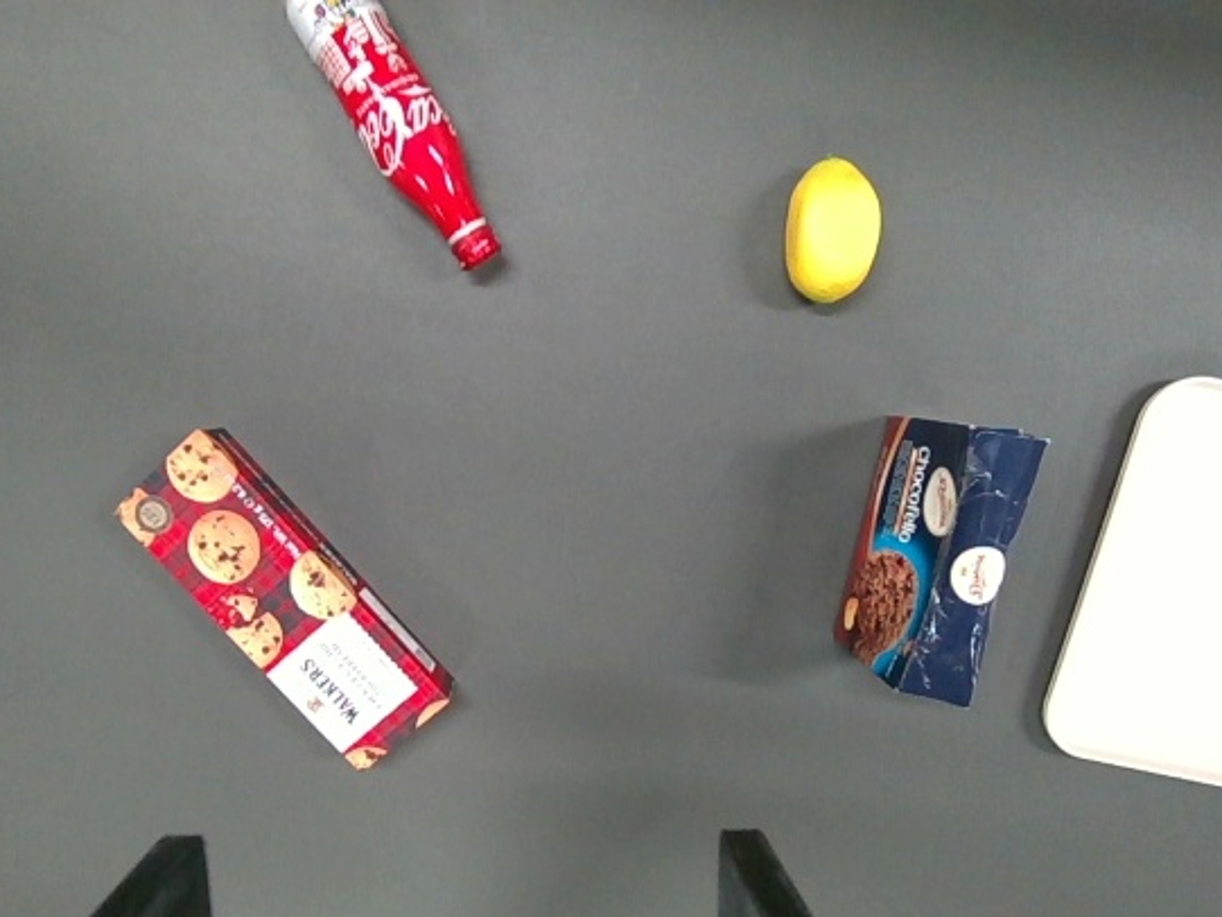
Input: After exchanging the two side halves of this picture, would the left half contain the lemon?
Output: yes
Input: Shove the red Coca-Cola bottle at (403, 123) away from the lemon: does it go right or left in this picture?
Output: left
